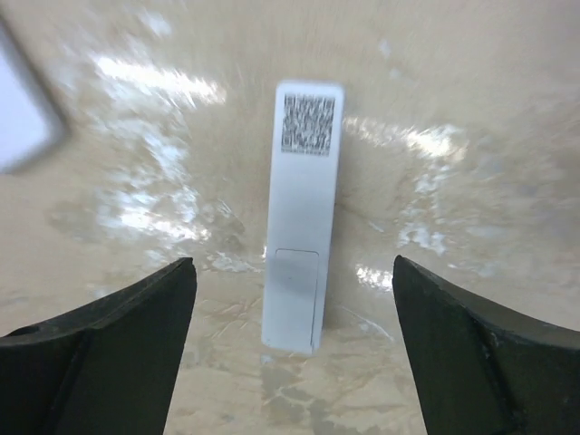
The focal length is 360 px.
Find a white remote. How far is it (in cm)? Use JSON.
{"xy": [309, 108], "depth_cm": 16.6}
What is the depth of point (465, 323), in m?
0.084
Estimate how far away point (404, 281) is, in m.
0.130
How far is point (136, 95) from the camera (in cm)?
20.7
